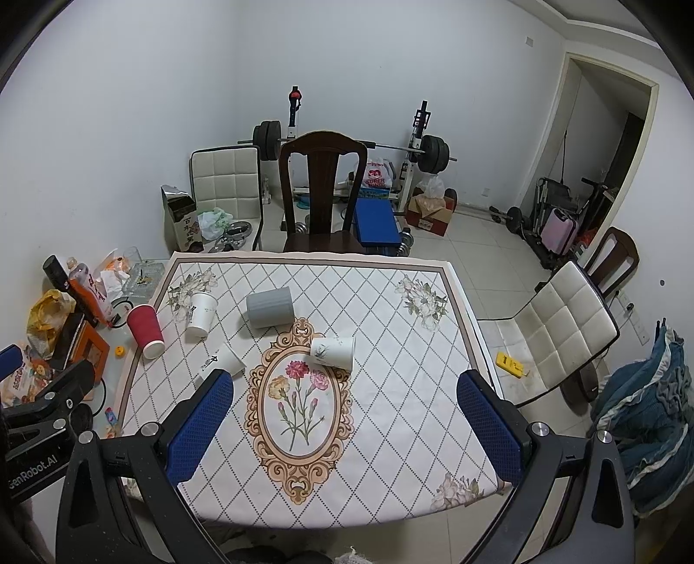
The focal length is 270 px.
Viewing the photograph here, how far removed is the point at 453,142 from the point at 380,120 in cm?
72.4

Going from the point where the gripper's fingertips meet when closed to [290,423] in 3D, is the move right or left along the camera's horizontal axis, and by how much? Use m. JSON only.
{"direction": "left", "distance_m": 0.104}

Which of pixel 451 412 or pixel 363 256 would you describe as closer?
pixel 451 412

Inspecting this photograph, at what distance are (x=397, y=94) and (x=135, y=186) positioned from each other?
1984mm

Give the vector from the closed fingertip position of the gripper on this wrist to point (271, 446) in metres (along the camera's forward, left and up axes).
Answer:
(0.294, 0.136, -0.242)

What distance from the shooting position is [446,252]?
207.5 cm

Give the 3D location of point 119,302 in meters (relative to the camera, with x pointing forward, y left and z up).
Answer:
(0.574, 0.656, -0.022)

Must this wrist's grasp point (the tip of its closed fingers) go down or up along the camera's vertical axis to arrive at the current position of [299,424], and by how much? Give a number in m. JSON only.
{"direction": "down", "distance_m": 0.209}

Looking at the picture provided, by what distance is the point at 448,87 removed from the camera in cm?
162.4

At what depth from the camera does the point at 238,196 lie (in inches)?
50.76

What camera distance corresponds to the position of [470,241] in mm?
2248

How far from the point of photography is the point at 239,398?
1.563 ft

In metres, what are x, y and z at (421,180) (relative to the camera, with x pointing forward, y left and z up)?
(2.063, -0.646, 0.965)

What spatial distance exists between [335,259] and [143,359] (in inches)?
23.12

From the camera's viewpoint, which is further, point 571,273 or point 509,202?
point 509,202

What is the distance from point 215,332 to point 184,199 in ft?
2.63

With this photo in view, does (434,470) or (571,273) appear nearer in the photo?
(434,470)

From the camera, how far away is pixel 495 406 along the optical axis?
80 millimetres

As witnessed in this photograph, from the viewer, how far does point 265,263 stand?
731 mm

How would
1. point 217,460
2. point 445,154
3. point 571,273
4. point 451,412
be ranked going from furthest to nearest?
point 445,154, point 571,273, point 451,412, point 217,460

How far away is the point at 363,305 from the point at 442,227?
5.886 feet

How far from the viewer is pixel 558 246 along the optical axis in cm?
199.8

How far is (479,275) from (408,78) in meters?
1.71

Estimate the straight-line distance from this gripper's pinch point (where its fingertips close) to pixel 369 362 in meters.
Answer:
0.45

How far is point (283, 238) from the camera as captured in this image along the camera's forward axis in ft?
6.35

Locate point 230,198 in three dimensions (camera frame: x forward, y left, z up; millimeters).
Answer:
(1292, 624, 518)

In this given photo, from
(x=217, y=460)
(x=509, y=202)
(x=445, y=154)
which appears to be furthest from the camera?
(x=509, y=202)
